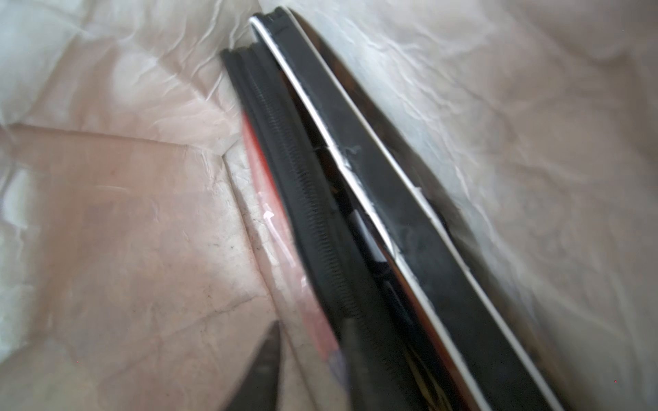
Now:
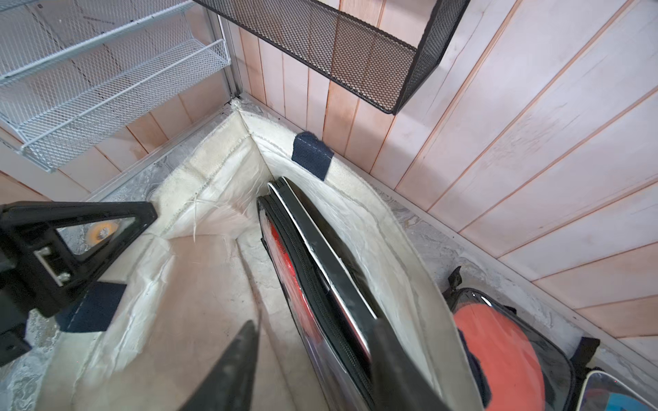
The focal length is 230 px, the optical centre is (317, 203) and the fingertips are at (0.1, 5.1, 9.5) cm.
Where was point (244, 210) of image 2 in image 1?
[208, 88]
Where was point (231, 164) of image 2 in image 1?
out of view
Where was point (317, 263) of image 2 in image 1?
[353, 191]
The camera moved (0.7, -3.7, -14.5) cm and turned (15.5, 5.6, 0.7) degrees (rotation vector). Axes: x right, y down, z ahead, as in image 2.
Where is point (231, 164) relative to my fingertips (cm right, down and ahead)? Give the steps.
Same point in image 1: out of view, so can't triangulate
Depth ≈ 22.2 cm
Right of the camera ≈ -8.3 cm
Down from the camera ≈ -3.5 cm
Offset = (right, down, depth) - fingertips = (-8.3, -3.5, 22.2) - (0.1, 5.1, 9.5) = (-8.4, -8.6, 12.7) cm
If I closed now, would that point be between the fingertips? no
